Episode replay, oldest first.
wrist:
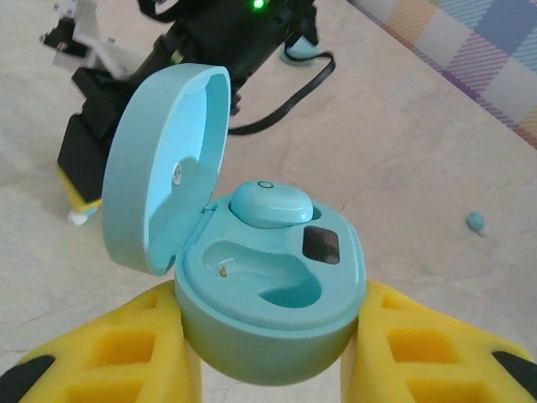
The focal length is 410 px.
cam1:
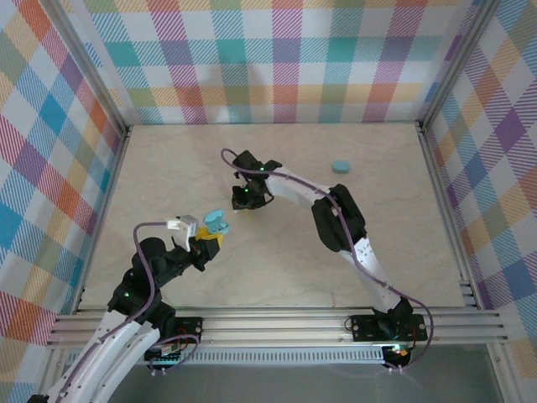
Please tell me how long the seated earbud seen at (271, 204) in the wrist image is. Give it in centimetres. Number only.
2.0
